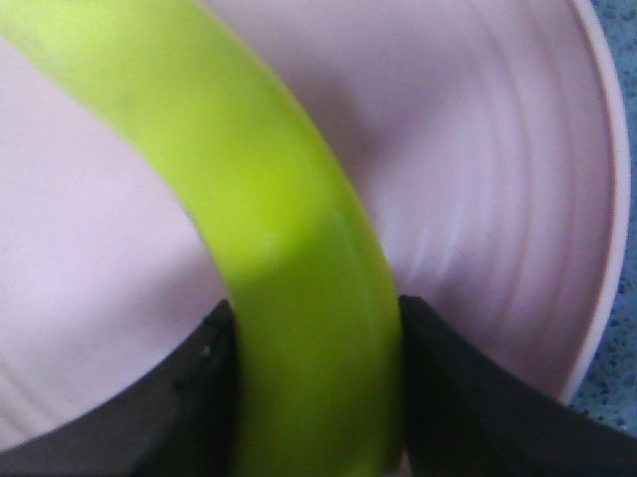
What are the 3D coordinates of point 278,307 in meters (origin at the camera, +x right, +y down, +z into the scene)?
(-0.008, 0.017, 0.095)

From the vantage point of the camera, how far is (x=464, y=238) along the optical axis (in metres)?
0.129

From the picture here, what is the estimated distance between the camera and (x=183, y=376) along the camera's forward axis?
7.8 cm

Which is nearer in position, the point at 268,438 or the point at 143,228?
the point at 268,438

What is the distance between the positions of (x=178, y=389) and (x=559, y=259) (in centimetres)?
9.5

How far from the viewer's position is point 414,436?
99 millimetres

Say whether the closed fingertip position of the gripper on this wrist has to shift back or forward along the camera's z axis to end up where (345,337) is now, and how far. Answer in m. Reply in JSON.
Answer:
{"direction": "back", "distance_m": 0.021}

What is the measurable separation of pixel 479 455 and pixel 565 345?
6.6cm

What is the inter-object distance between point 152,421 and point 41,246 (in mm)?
95

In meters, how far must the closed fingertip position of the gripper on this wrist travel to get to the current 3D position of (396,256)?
0.034

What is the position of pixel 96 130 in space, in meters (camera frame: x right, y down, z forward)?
(-0.063, -0.025, 0.139)

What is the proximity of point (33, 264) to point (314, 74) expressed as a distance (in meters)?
0.094

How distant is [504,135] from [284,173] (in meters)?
0.065

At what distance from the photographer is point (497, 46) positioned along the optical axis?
126 mm

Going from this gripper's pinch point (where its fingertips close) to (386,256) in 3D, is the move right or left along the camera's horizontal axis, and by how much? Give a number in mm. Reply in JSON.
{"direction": "right", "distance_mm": 18}

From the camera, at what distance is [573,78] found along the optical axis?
11.8cm

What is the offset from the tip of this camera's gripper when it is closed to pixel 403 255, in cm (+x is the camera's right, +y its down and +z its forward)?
(2.3, -2.3, 1.3)

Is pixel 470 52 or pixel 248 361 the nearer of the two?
pixel 248 361

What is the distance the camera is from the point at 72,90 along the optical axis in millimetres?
97

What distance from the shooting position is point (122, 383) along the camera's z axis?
13.1 cm

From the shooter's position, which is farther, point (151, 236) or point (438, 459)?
point (151, 236)

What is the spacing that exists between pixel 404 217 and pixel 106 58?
0.259 feet

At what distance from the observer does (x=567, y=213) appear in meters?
0.121

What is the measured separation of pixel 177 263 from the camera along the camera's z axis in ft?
0.447

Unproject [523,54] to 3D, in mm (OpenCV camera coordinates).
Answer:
(51, -41, 123)
